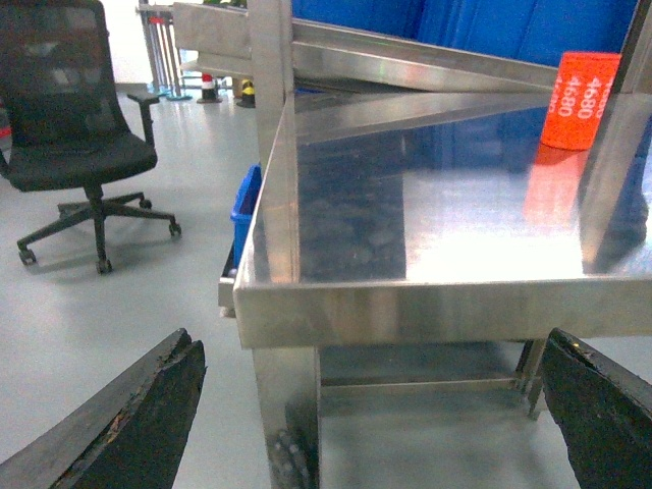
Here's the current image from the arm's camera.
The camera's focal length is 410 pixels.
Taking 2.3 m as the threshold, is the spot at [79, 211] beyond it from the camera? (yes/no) no
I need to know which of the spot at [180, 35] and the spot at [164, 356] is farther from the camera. the spot at [180, 35]
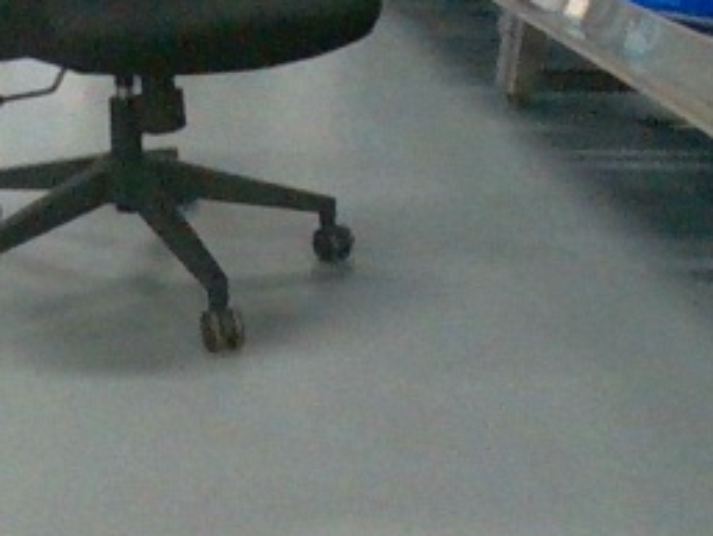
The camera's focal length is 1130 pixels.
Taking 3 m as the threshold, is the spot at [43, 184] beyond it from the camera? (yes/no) no
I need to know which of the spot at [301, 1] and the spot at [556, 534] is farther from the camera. the spot at [301, 1]
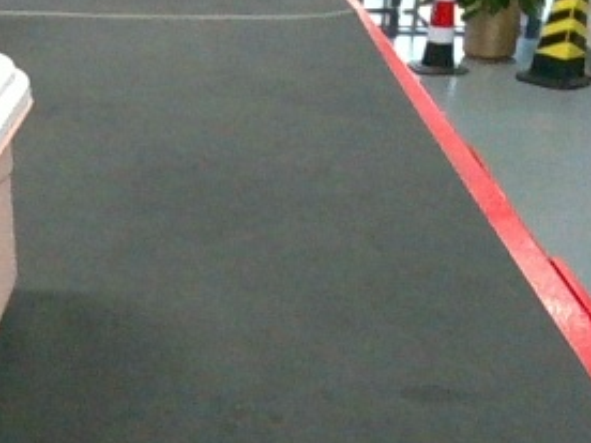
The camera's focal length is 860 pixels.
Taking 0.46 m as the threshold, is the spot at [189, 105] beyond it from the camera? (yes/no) yes
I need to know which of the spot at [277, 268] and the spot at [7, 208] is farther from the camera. the spot at [277, 268]
